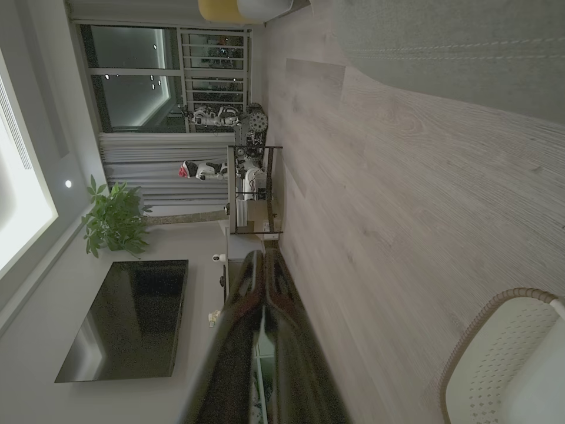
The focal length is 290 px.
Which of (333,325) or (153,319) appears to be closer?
(333,325)

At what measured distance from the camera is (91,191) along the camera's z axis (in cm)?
389.8

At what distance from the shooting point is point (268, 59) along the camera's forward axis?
299.4 centimetres

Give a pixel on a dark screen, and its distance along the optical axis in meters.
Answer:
(133,318), 2.379 meters

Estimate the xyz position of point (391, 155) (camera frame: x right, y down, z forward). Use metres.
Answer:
(0.326, -0.169, 0.905)

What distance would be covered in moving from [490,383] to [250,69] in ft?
12.712

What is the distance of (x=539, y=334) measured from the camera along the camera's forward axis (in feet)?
1.379

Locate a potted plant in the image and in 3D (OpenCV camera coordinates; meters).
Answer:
[116, 221], at (-1.970, 0.119, 3.358)

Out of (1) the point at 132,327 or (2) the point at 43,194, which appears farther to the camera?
(2) the point at 43,194

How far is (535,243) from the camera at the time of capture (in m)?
0.499

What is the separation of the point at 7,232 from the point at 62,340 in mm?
1351

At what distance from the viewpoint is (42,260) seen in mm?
2916

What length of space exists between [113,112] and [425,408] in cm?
440.0

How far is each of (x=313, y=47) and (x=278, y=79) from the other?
3.355 feet

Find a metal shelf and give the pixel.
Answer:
(251,188)

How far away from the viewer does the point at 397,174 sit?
0.877 m

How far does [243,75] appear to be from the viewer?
3.751m

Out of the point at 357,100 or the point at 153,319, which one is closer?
the point at 357,100

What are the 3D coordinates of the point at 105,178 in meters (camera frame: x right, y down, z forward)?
(-2.401, -0.449, 3.833)

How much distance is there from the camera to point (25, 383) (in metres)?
1.925
